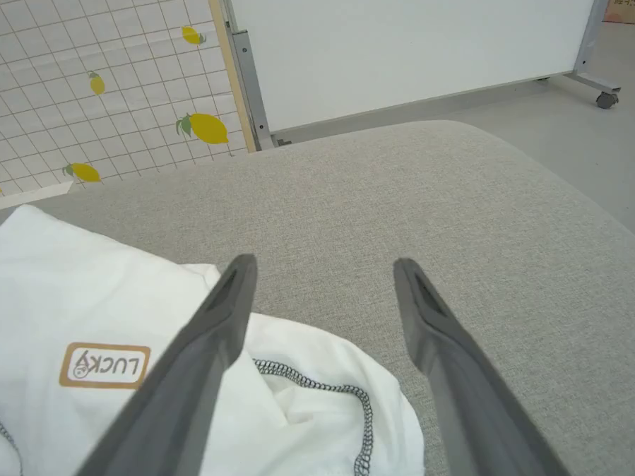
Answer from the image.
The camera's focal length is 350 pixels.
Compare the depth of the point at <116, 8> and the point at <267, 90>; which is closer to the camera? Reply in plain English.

the point at <116, 8>

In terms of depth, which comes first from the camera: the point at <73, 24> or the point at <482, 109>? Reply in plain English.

Going with the point at <73, 24>.

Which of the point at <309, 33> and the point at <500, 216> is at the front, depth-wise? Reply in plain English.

the point at <500, 216>

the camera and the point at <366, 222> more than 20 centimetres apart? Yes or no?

yes

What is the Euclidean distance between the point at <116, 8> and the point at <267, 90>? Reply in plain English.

It's about 43.5 centimetres.

